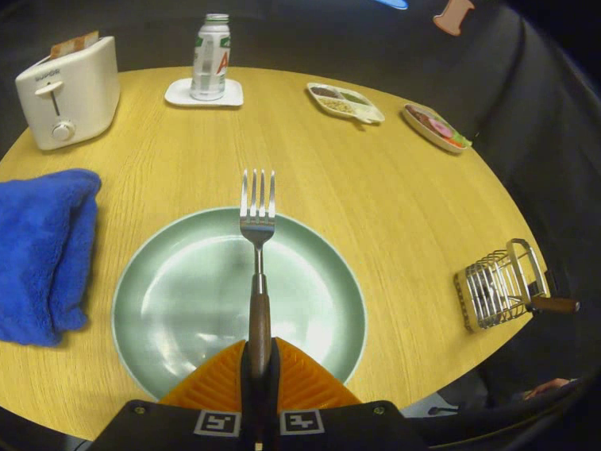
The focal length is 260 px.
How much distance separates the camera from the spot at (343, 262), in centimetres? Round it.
21
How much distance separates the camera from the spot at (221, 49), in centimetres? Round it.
27
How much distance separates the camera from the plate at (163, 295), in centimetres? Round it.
17
